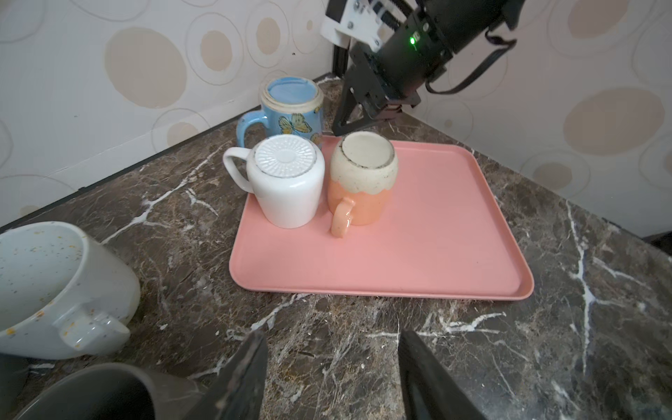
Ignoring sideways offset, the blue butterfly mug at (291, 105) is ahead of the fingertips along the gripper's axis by 0.253 m.
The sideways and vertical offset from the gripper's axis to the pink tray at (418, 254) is 0.118 m to the right and 0.105 m down.
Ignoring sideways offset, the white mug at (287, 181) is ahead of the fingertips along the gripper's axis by 0.182 m.
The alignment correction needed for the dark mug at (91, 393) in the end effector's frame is 0.146 m to the left and 0.069 m down.
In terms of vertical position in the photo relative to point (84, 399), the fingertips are further up.
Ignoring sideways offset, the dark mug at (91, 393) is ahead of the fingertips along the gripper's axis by 0.021 m.
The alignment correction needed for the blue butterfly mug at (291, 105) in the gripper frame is 0.048 m to the left and 0.065 m up.
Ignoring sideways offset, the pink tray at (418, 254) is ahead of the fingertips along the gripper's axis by 0.196 m.
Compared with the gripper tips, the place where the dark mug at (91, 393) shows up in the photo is lower.
